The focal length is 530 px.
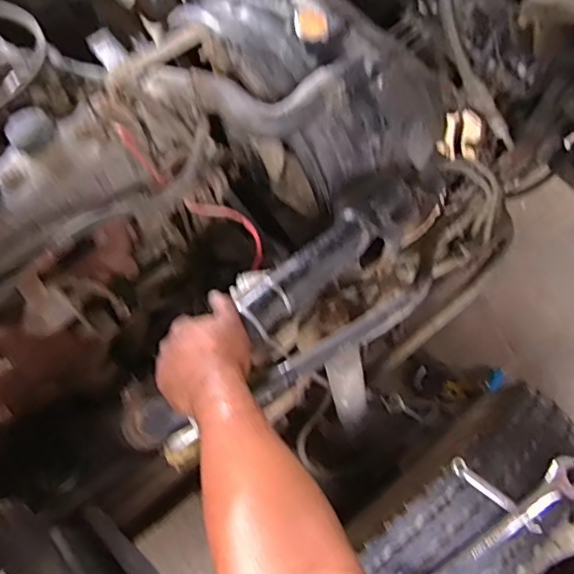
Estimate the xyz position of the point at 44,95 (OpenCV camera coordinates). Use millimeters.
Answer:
(-314, -247, 701)

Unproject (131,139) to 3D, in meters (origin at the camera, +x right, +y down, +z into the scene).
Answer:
(-0.197, -0.186, 0.681)

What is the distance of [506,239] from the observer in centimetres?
129.5

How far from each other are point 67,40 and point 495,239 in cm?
100.4

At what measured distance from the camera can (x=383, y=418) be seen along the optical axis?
1.402 m

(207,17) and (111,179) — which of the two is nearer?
(111,179)

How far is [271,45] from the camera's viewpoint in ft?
2.488

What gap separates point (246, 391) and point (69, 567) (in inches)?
9.53

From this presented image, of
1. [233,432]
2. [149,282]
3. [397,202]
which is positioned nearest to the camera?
[233,432]

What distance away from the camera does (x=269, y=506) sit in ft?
1.208

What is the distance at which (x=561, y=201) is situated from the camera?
5.309 feet

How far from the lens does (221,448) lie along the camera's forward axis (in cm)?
44.8

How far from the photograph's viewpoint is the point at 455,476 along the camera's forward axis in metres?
0.663

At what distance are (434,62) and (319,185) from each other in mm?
638

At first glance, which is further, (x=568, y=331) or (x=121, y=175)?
(x=568, y=331)

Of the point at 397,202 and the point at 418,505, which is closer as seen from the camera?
the point at 418,505

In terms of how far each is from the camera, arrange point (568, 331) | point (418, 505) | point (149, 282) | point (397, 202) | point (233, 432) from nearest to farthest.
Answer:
point (233, 432) < point (418, 505) < point (397, 202) < point (149, 282) < point (568, 331)

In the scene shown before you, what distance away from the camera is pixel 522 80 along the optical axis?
129.4cm

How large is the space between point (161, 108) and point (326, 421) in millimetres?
739

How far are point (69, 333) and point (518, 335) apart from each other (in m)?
1.236

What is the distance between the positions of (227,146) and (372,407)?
0.806 m

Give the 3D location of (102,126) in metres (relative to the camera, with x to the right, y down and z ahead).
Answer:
(-0.229, -0.200, 0.670)

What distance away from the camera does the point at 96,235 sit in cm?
72.1
